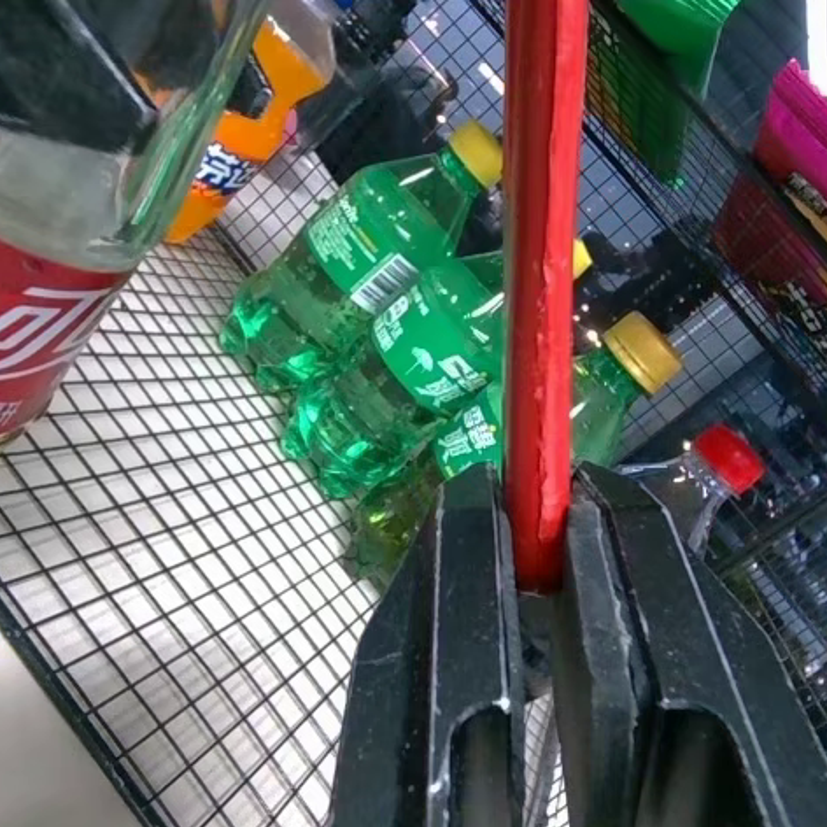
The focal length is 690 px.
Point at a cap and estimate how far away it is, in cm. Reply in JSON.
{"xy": [642, 349], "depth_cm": 26.8}
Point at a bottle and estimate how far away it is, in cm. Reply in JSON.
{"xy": [396, 218], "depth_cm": 30.8}
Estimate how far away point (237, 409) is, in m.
0.316
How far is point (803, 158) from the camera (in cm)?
16.7
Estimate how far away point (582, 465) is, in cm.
9.3
